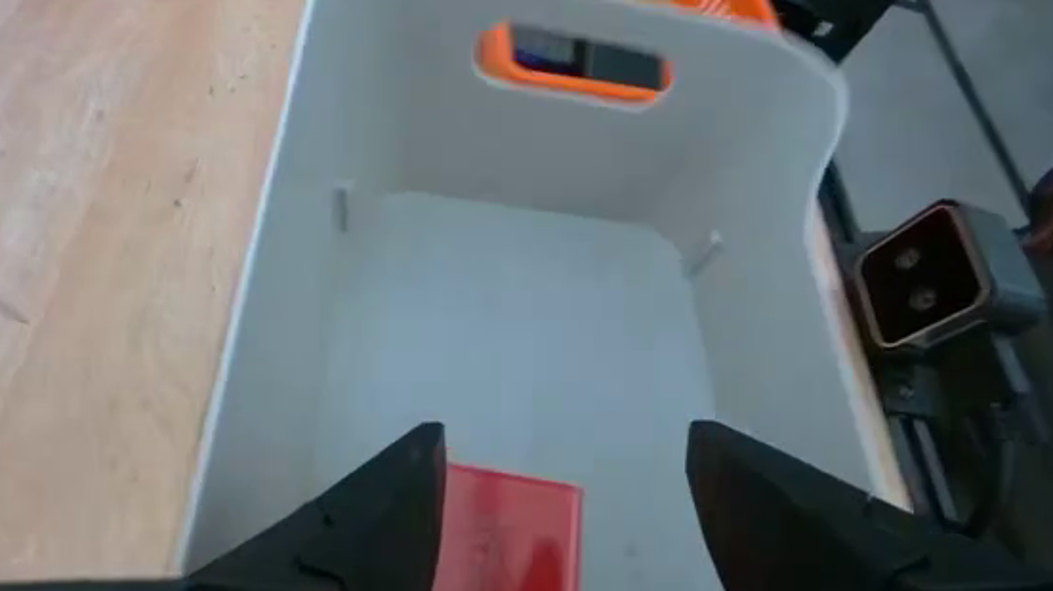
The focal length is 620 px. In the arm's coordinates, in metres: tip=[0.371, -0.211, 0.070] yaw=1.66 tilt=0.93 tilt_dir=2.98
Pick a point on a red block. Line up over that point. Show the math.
Red block: at (500, 555)
Where the gripper would land: (488, 511)
Offset right in the picture ≈ 0.003 m
Offset up in the picture ≈ -0.009 m
Picture right, in the arm's axes = (cos(yaw), sin(yaw)) = (cos(1.66), sin(1.66)) = (-0.089, 0.996)
Picture up, in the arm's axes = (-sin(yaw), cos(yaw)) = (-0.996, -0.089)
Move = offset right · picture right + offset up · picture up = 0.003 · (-0.089, 0.996) + (-0.009) · (-0.996, -0.089) = (0.009, 0.004) m
New position = tip + move = (0.371, -0.211) + (0.009, 0.004) = (0.380, -0.207) m
Length of the move = √(0.009² + 0.004²) = 0.010 m
Lined up before the move (within 0.02 m)? 0.010 < 0.02, so yes
